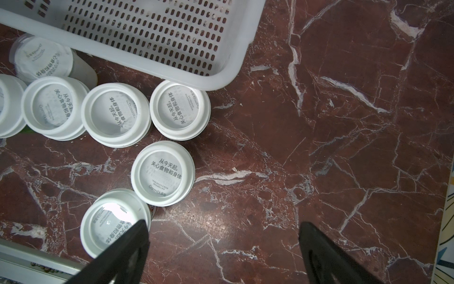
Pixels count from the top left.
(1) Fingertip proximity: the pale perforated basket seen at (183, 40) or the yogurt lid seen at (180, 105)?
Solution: the yogurt lid
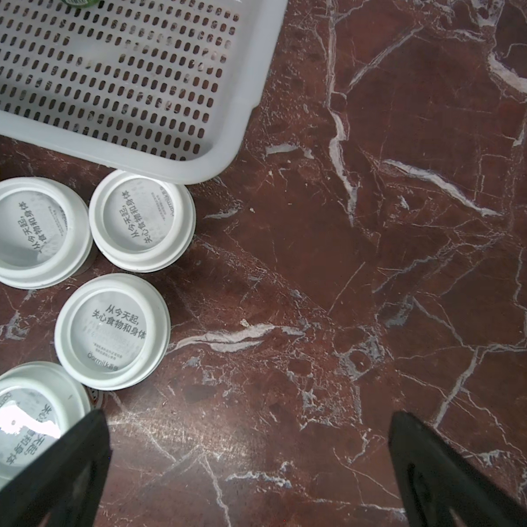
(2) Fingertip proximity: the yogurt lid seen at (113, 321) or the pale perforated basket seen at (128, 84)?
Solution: the yogurt lid
